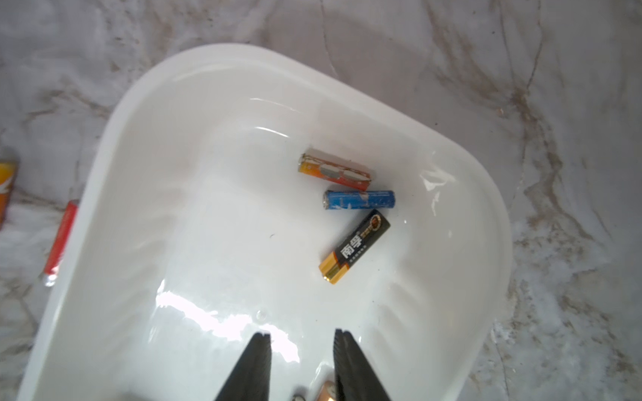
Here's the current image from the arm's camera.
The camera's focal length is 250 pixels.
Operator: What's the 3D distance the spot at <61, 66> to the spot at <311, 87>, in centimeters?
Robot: 15.4 centimeters
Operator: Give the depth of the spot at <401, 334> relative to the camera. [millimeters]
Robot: 145 millimeters
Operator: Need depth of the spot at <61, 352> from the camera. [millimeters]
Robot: 97 millimeters
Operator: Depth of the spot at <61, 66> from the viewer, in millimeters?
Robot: 134 millimeters
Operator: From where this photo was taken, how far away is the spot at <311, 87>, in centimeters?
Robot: 9.3 centimeters
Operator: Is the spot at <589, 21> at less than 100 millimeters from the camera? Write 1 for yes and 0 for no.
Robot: 0
